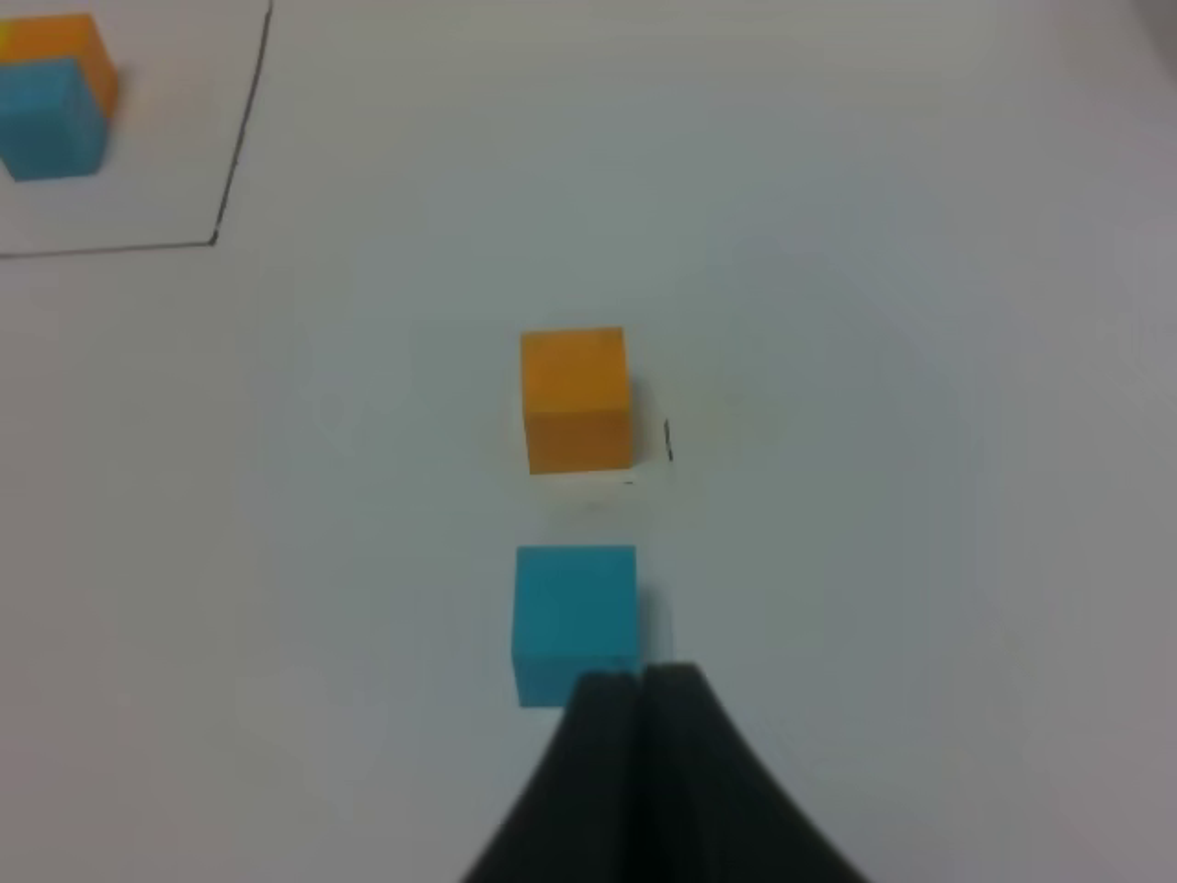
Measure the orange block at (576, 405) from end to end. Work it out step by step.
Actual size ≈ 5.4 cm
Edge pixels: (572, 329), (580, 469)
Size in the image = √((580 − 572)² + (469 − 329)²) = 140 px
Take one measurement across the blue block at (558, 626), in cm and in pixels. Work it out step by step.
Actual size ≈ 4.0 cm
Edge pixels: (514, 626), (637, 626)
Size in the image = 637 − 514 = 123 px
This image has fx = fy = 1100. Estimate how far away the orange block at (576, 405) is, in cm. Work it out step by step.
Distance from the camera = focal length × actual size / size in the image = 1100 × 5.4 / 140 = 42.4 cm
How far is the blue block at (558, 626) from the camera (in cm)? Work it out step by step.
Distance from the camera = focal length × actual size / size in the image = 1100 × 4.0 / 123 = 35.8 cm
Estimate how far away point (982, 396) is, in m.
0.445
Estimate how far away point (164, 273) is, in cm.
50.3
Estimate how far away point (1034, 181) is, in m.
0.522
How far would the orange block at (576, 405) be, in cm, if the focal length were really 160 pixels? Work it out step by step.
Distance from the camera = focal length × actual size / size in the image = 160 × 5.4 / 140 = 6.2 cm
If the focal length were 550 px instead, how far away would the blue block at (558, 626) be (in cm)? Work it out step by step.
Distance from the camera = focal length × actual size / size in the image = 550 × 4.0 / 123 = 17.9 cm
